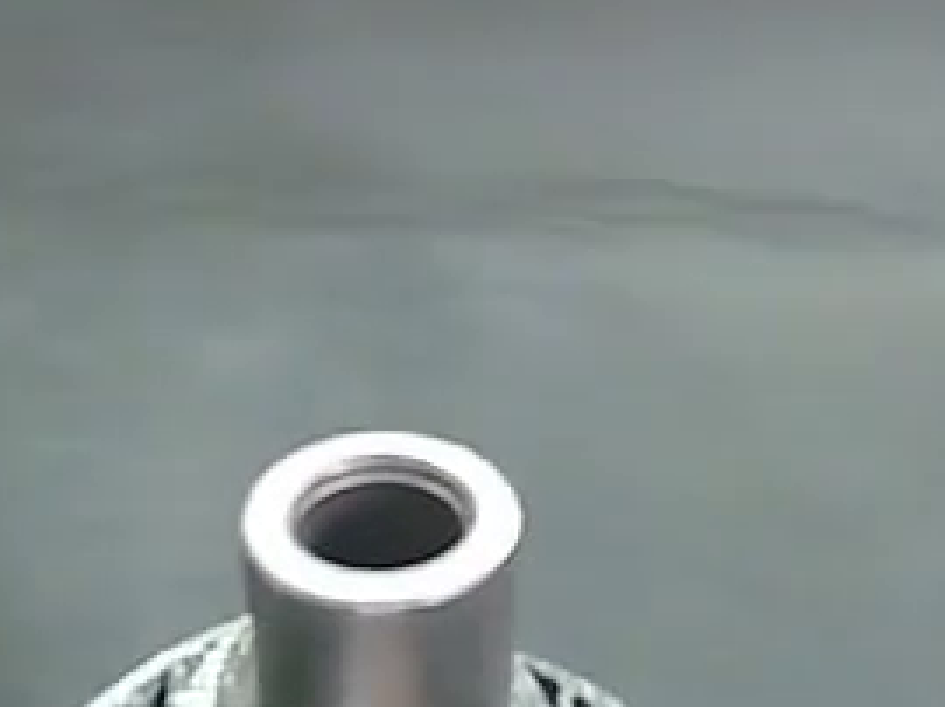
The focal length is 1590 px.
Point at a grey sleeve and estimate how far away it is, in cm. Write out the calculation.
Pixel: (383, 673)
Opposite edges: (257, 688), (512, 693)
Span in the image = sqrt((512 - 257)^2 + (693 - 688)^2) = 255 px
True span: about 1.9 cm
Depth = focal length * true span / span in the image = 1590 * 1.9 / 255 = 11.8 cm
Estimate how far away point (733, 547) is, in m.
0.358
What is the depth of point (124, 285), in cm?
33.3
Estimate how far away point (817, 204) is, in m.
0.404
